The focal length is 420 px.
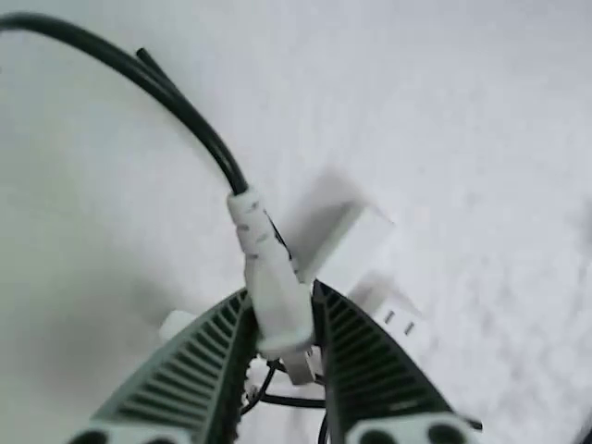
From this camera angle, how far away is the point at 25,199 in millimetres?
219

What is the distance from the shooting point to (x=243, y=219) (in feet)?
0.344

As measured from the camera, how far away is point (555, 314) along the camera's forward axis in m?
0.223

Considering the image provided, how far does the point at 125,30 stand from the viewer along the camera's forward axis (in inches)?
7.96

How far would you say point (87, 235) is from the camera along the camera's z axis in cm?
22.2

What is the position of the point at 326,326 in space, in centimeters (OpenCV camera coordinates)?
(0.8, 2.7, 11.1)

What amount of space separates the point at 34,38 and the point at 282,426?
24.2cm

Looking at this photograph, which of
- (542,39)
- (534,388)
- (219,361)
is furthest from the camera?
(534,388)

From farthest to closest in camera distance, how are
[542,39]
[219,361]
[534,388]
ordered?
[534,388] > [542,39] > [219,361]

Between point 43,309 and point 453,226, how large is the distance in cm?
22.5

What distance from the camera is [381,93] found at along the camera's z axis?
0.204 metres

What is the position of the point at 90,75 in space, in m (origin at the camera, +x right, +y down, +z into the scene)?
(-0.101, -0.072, 0.207)

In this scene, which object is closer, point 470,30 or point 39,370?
point 470,30

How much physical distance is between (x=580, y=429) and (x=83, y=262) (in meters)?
0.292

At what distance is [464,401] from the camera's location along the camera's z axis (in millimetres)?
234

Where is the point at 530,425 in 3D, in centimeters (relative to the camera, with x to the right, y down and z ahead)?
(13.2, 11.4, 23.5)

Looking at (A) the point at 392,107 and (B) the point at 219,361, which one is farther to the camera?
(A) the point at 392,107

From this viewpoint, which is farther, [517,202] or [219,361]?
[517,202]

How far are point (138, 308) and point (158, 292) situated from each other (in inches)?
0.58

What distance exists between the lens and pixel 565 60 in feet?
0.651

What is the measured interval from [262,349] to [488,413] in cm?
18.4

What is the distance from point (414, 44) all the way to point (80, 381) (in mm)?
252

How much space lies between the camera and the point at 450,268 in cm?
21.9
